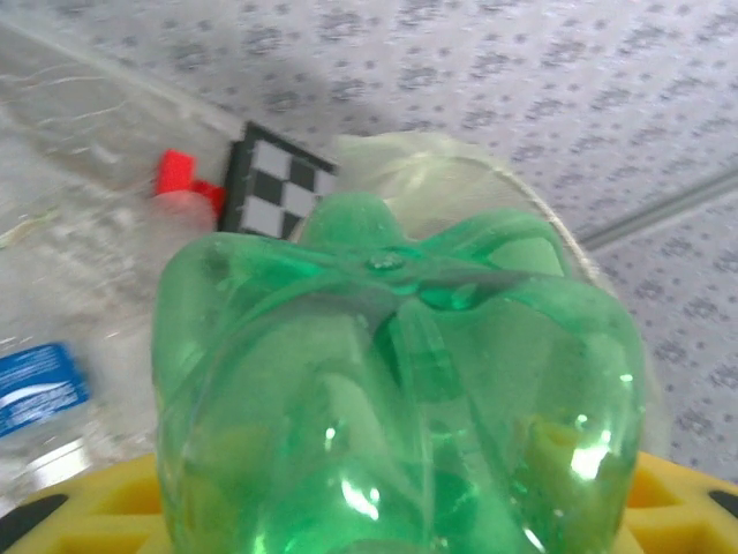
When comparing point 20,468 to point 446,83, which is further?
point 446,83

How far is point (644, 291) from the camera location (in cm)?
82.4

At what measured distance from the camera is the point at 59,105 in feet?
1.416

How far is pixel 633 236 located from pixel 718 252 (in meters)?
0.143

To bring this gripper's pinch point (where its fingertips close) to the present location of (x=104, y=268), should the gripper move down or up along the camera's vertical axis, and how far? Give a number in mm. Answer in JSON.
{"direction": "up", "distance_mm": 43}

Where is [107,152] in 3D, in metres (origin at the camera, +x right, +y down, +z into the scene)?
(-0.264, -0.123, 0.444)

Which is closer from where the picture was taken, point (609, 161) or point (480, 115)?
point (480, 115)

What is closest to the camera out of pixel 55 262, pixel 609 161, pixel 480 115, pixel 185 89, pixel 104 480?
pixel 104 480

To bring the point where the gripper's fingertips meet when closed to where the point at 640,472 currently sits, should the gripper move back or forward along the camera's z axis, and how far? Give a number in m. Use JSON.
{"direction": "back", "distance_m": 0.025}

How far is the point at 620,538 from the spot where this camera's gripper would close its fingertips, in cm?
4.8

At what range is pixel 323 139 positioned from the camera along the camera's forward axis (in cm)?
64.1

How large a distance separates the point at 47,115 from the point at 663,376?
36.57 inches

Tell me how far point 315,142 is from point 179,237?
0.292 meters

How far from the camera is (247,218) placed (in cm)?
47.0

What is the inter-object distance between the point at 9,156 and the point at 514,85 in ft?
1.793

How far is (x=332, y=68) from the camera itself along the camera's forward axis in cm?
53.6

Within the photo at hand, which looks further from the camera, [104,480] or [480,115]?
[480,115]

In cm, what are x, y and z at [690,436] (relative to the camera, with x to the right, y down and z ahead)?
(50.3, 25.4, 71.3)

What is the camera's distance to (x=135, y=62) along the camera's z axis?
511 mm

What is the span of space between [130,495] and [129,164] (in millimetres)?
465

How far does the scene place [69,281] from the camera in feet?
1.251

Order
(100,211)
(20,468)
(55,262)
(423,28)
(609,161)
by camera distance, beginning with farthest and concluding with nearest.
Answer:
1. (609,161)
2. (423,28)
3. (100,211)
4. (55,262)
5. (20,468)

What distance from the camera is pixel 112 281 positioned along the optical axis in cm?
40.3

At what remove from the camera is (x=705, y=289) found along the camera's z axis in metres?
0.746

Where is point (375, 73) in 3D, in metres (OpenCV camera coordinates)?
(0.001, -0.247, 0.546)

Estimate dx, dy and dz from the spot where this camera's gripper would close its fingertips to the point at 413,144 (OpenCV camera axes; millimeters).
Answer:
(20, -108, 158)

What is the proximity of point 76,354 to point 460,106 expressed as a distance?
515 mm
